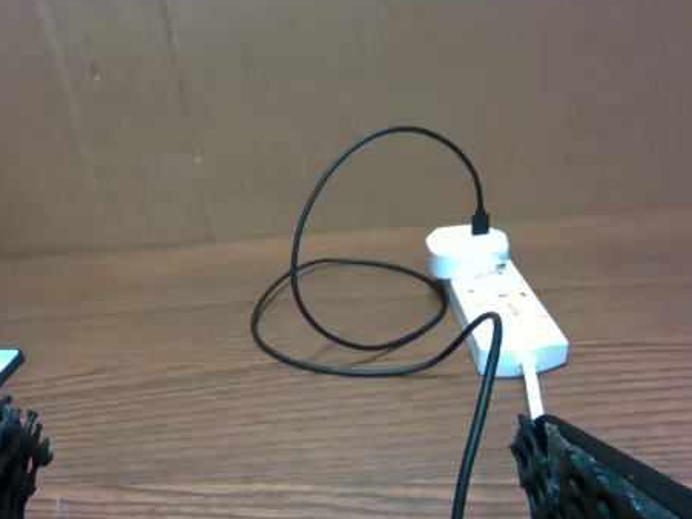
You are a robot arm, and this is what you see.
Camera distance of the spot at pixel <642, 128>?
=> Roughly 59.8 cm from the viewpoint.
Given the spot at pixel <454, 129> and the spot at pixel <431, 303>, return the one farther from the camera.
=> The spot at pixel <454, 129> sits farther back.
What's the depth of the spot at pixel <92, 151> in this frame?
=> Somewhere near 58.7 cm.
Is the spot at pixel <341, 464> nearer to the camera than the spot at pixel <527, 169>, or the other way round?
=> The spot at pixel <341, 464> is closer to the camera.
I'd like to know the distance between the spot at pixel <92, 151> and the spot at pixel <431, 303>.
=> Approximately 44.6 cm.
What's the distance from my viewpoint to the spot at pixel <527, 403>?
=> I'd say 35.4 cm.
